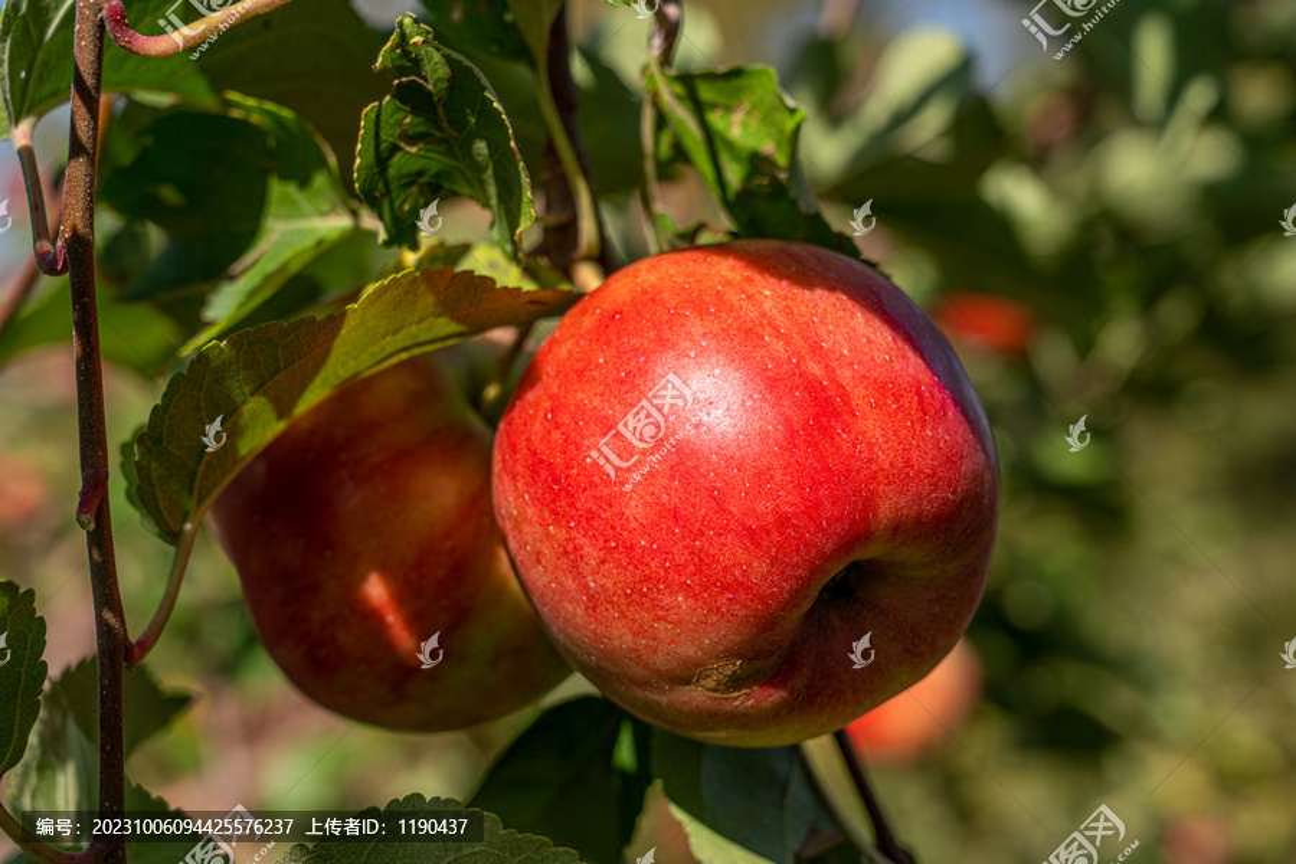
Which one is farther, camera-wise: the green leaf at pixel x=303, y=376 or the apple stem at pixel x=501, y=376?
the apple stem
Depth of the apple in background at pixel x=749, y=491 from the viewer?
0.180 meters
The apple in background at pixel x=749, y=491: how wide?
0.071 meters
